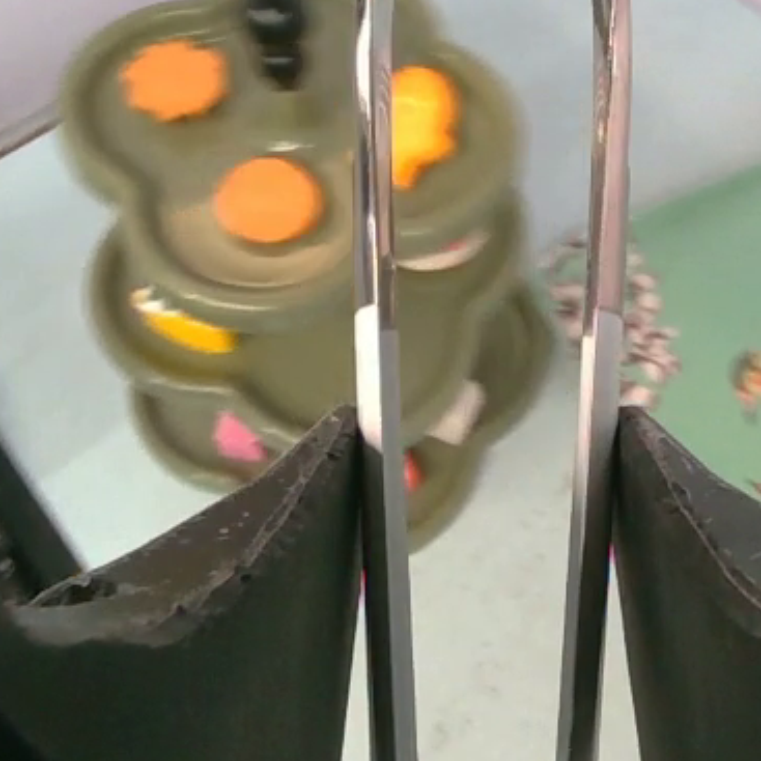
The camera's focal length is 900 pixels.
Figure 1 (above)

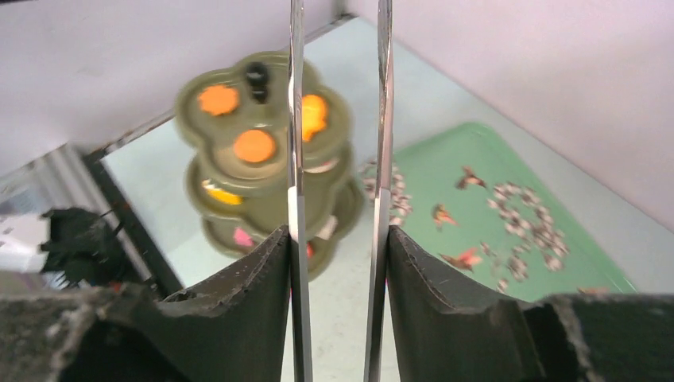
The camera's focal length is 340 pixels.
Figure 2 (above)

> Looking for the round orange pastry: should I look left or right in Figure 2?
left
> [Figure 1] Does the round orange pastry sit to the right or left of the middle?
left
